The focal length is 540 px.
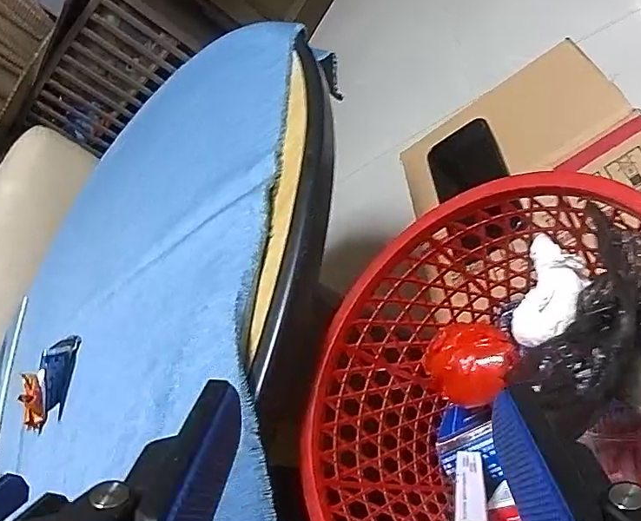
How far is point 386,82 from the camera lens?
156.1 cm

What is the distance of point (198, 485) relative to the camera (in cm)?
9.1

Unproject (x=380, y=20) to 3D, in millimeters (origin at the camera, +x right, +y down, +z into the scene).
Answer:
(208, -865, 1781)

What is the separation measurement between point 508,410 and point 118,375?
1.308ft

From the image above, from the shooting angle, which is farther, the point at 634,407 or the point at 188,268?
the point at 188,268

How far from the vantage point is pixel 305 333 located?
0.326m

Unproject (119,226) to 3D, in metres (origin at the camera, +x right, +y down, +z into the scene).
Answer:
(-0.252, -0.042, 0.635)

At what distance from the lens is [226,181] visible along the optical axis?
0.441m

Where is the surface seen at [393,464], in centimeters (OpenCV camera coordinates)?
(4.6, 13.4, 32.9)

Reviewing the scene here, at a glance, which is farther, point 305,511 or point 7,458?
point 7,458

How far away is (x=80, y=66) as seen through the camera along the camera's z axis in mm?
2225

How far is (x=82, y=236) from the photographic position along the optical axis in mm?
786

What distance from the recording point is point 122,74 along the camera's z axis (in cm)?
228.5

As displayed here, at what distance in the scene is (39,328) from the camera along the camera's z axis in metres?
0.767

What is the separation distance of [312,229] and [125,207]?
0.407 m

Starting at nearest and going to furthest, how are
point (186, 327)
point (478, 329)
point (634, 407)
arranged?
point (634, 407)
point (478, 329)
point (186, 327)

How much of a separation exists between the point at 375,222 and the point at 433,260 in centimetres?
97.4

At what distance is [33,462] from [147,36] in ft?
6.704

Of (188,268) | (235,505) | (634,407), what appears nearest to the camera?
(634,407)

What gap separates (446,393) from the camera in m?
0.302

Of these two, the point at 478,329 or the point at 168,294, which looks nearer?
the point at 478,329

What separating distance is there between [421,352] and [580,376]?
0.591 feet

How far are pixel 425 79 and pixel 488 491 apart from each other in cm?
133.4
